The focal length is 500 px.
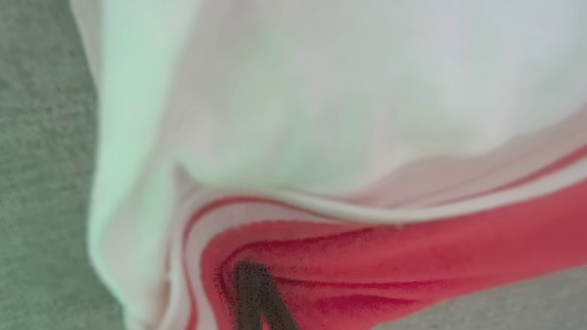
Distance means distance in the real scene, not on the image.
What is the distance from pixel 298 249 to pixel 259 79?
1.39 inches

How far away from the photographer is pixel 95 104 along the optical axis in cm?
6.7

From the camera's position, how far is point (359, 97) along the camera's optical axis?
0.075 m

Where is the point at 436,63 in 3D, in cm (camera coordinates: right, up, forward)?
(2.0, 1.5, 7.7)

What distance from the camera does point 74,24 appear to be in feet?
0.205

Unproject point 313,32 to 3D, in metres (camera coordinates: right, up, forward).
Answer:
(0.002, 0.018, 0.068)

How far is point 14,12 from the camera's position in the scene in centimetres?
6.0

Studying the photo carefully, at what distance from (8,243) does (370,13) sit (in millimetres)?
64

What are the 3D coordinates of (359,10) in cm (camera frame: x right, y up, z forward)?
(0.8, 2.0, 6.9)

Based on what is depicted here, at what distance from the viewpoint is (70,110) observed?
0.067m

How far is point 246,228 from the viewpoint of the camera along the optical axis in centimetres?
8.3

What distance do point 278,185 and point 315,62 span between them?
0.067 ft

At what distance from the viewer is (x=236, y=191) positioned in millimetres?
77

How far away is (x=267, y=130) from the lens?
0.240 ft

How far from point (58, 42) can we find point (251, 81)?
26mm

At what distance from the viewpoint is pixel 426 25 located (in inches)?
2.88

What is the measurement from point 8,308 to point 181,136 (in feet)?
0.150
